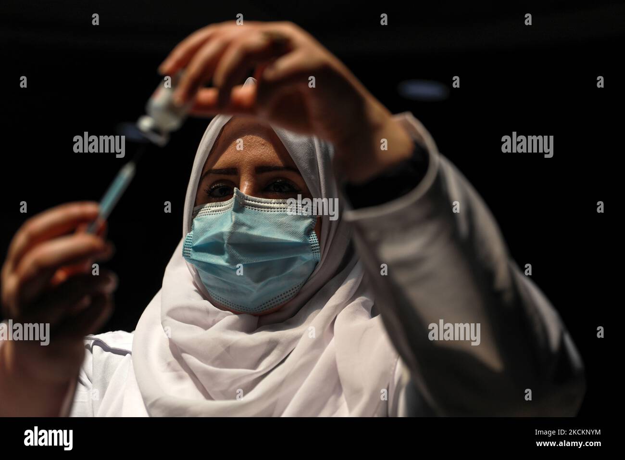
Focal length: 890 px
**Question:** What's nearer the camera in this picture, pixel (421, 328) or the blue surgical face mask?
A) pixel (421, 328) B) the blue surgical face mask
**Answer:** A

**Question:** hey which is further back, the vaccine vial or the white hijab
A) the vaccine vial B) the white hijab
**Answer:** B

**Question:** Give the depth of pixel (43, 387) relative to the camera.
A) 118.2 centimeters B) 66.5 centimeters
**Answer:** B

